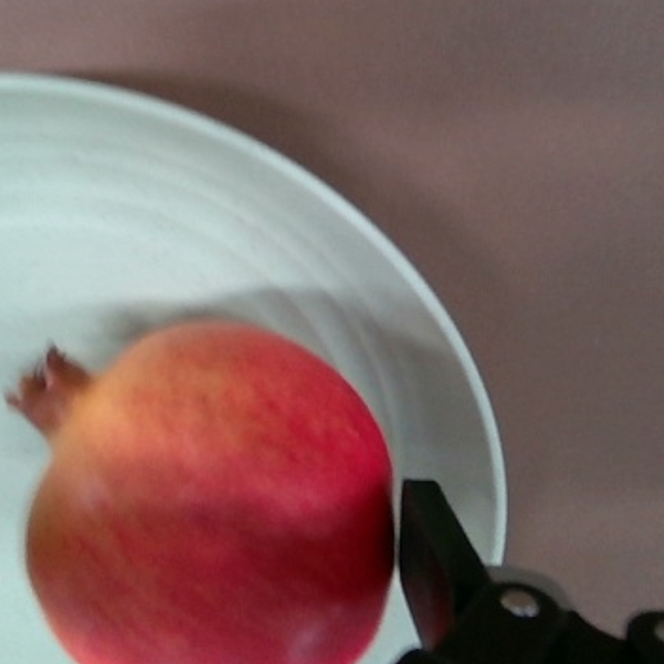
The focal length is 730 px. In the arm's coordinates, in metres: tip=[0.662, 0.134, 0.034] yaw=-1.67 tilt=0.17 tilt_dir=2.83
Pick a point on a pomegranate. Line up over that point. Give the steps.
Pomegranate: at (215, 498)
Spot straight below the gripper: (192, 493)
Offset right in the picture ≈ 0.008 m
Offset up in the picture ≈ 0.022 m
Picture right, in the arm's axes = (cos(yaw), sin(yaw)) = (cos(-1.67), sin(-1.67)) = (-0.099, -0.995)
Picture up, in the arm's axes = (-sin(yaw), cos(yaw)) = (0.995, -0.099)
Move = offset right × picture right + offset up × picture up = 0.008 × (-0.099, -0.995) + 0.022 × (0.995, -0.099) = (0.021, -0.010) m
Goal = tip + move = (0.662, 0.134) + (0.021, -0.010) = (0.683, 0.124) m
Length of the move = √(0.021² + (-0.010)²) = 0.023 m
Lined up to begin with (within 0.02 m)? 0.023 ≥ 0.02, so no
